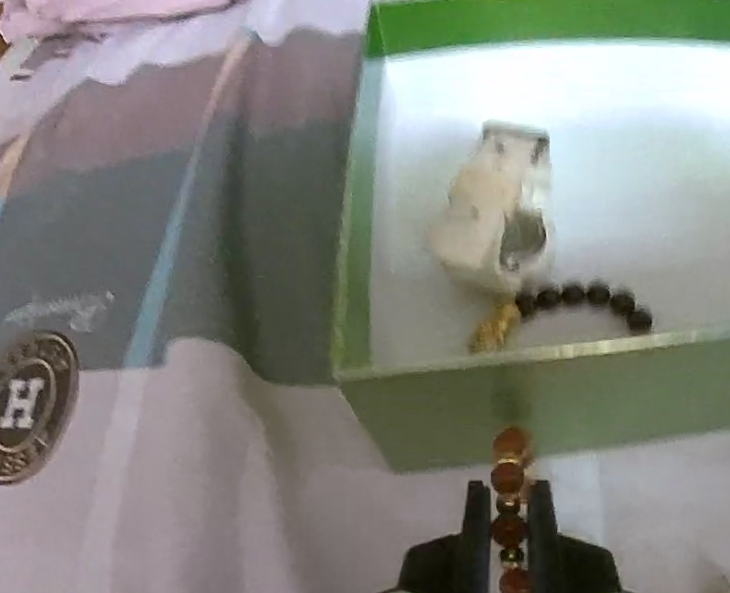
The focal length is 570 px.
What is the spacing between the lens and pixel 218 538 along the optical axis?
0.17m

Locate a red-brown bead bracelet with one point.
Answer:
(513, 533)

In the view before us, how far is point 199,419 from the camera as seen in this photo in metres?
0.19

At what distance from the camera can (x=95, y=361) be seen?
0.25 meters

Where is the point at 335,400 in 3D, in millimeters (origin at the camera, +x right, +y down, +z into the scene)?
(-11, 38, 210)

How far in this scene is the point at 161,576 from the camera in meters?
0.16

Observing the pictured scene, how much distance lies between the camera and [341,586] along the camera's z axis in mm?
168

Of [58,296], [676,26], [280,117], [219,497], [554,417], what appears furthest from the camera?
[280,117]

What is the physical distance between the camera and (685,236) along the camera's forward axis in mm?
217

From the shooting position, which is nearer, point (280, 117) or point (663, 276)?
point (663, 276)

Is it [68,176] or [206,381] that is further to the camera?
[68,176]

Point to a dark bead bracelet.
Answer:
(593, 296)

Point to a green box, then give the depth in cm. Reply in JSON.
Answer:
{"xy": [598, 403], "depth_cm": 14.4}

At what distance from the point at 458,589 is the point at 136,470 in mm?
171

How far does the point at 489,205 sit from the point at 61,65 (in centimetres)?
54.5

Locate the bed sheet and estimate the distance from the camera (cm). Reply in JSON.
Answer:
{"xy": [135, 505], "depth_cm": 20.3}

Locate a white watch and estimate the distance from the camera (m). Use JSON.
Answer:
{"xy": [495, 210], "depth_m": 0.177}

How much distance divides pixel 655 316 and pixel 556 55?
0.15 m

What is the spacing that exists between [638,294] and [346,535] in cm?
14.3

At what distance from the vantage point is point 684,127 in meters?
0.26

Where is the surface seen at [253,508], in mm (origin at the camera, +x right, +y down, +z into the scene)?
(-40, 68, 178)

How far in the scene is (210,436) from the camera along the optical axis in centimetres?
18.9
